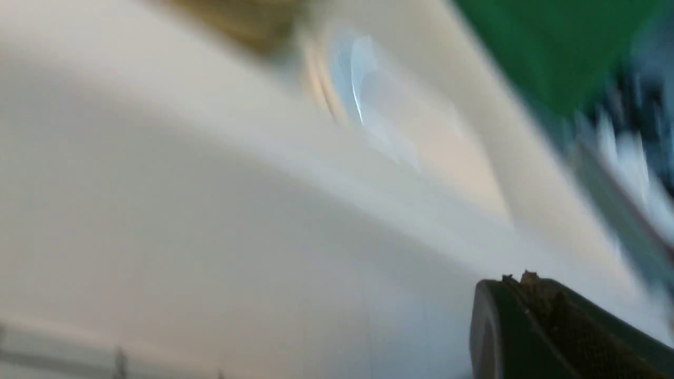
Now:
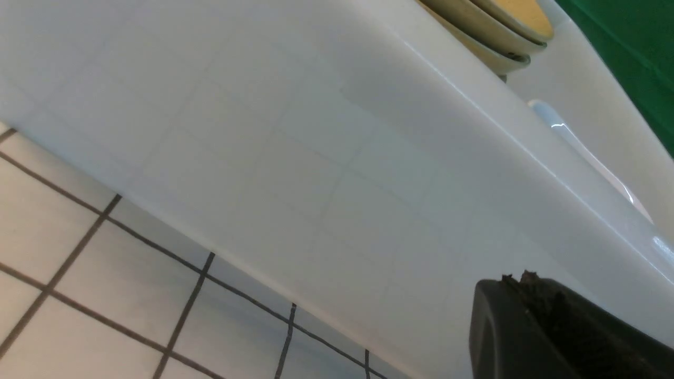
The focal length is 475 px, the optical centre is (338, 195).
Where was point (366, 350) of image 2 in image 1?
[218, 377]
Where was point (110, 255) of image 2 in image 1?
out of view
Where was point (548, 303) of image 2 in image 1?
on the gripper
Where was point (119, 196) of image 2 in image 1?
out of view
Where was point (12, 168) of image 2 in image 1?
out of view
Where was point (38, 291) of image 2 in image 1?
out of view
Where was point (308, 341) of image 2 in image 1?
out of view
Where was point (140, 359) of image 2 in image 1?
out of view
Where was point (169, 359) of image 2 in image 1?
out of view
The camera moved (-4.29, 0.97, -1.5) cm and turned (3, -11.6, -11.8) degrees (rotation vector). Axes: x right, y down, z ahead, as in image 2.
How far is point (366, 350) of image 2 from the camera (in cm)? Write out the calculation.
Match in image 1: (218, 377)
Lens distortion: small
Corrected for the turn = (218, 377) rotated by (-3, 11.6, 11.8) degrees = (278, 380)
Disparity in x = 278 − 366 = -88 px
Pixels from centre = 278 − 338 = -60 px
Depth = (focal length × move right − pixels from centre × move ahead) / disparity = (475 × (-4.29) − (-60) × (-1.5)) / (-88) = (-2037.75 − 90) / (-88) = -2127.75 / (-88) = 24.2 cm
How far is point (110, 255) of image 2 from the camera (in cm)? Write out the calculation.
Match in image 1: out of view, so can't triangulate
Depth ≈ 18.9 cm
